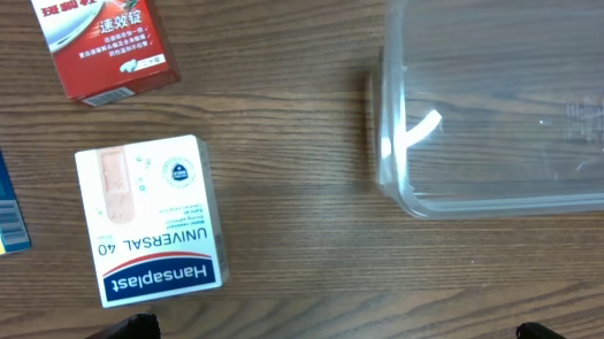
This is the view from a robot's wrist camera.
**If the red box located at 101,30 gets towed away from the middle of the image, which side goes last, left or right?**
right

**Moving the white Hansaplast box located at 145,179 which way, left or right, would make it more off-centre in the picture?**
left

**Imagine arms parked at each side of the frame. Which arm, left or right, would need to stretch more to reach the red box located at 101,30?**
right

